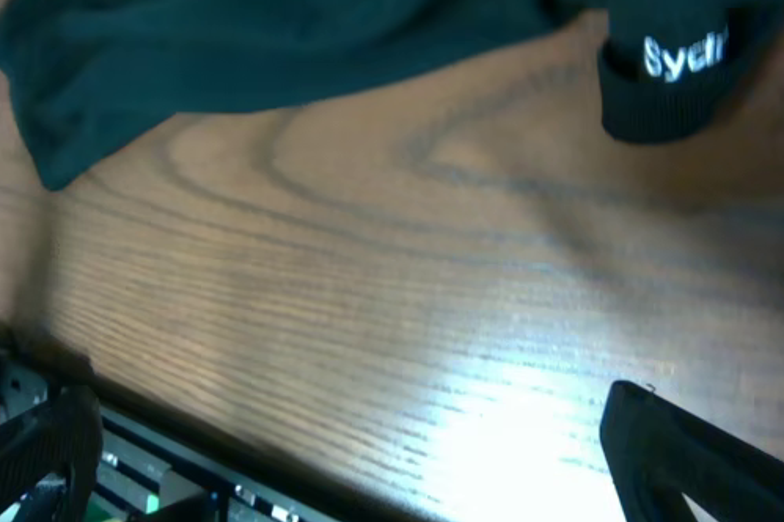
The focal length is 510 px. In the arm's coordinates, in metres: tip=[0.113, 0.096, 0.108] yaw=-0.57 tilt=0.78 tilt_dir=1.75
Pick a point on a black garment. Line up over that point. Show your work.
Black garment: at (137, 38)
Going straight down, the gripper lands at: (525, 359)
Error right in the picture ≈ -0.224 m
Error up in the picture ≈ 0.182 m
Picture right, in the arm's axes = (cos(yaw), sin(yaw)) = (cos(-0.57), sin(-0.57)) = (0.842, -0.540)
Picture up, in the arm's axes = (-sin(yaw), cos(yaw)) = (0.540, 0.842)
Move = error right × picture right + error up × picture up = -0.224 × (0.842, -0.540) + 0.182 × (0.540, 0.842) = (-0.090, 0.274) m
Target = tip + move = (0.113, 0.096) + (-0.090, 0.274) = (0.023, 0.370) m
Length of the move = √((-0.090)² + 0.274²) = 0.288 m
Lined up already (within 0.02 m)? 0.288 ≥ 0.02, so no
